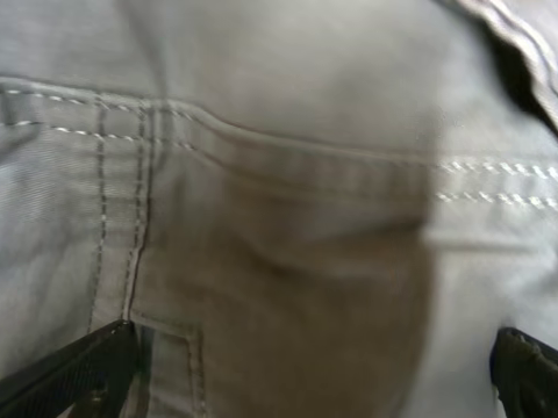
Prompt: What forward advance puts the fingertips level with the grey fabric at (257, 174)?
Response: 2.4 cm

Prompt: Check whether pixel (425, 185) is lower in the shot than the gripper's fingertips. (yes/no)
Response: No

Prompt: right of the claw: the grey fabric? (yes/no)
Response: No

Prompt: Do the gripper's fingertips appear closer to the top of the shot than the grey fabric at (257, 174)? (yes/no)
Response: No

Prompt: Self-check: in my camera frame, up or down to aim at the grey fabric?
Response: Up

